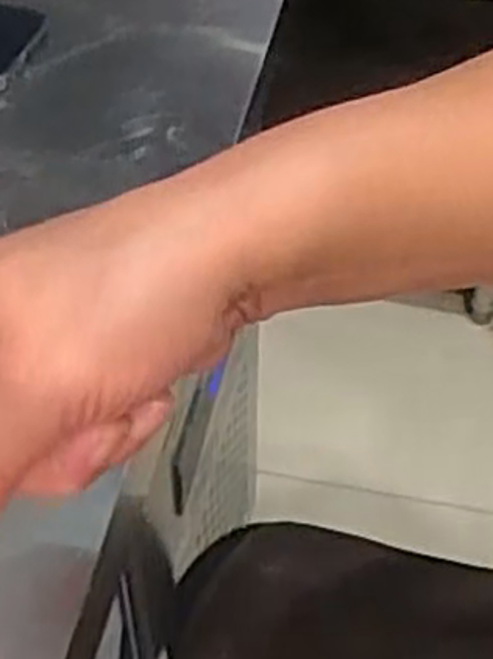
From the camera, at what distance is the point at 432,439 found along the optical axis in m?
1.365

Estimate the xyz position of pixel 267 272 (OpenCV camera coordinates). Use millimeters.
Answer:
(6, -17, 311)

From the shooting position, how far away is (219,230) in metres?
0.299

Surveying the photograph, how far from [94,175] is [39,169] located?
30 millimetres

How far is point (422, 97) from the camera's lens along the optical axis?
1.131 ft

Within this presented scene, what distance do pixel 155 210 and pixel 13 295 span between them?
47 millimetres

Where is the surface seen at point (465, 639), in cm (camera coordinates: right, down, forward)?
(11.2, 15.6, 55.9)

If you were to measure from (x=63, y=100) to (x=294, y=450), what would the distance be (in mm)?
829

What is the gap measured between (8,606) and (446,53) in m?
0.865

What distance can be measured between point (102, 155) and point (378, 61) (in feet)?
2.175

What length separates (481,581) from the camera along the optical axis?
599 millimetres

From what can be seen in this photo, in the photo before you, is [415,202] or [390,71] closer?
[415,202]

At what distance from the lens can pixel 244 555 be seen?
26.40 inches

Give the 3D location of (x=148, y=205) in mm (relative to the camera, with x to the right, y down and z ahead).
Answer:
(-29, -37, 304)

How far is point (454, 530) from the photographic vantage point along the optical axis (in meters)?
1.335

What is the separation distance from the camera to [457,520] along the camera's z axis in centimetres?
133.8

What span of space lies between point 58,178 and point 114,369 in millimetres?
286

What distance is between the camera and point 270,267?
311mm

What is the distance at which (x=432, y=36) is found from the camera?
3.744 ft
